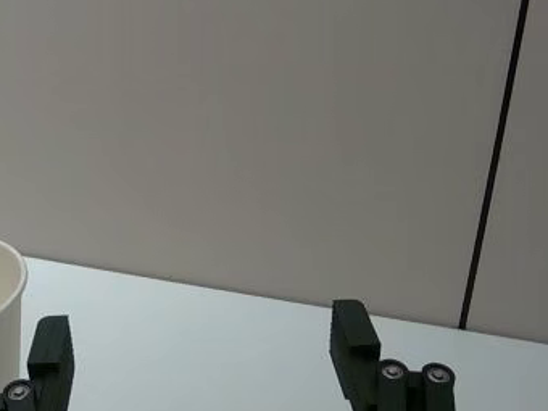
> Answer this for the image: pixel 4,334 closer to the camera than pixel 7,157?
Yes.
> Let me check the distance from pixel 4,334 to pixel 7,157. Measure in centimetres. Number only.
22.6
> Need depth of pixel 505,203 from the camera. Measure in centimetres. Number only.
40.3
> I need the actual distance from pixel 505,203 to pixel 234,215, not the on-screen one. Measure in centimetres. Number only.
16.7
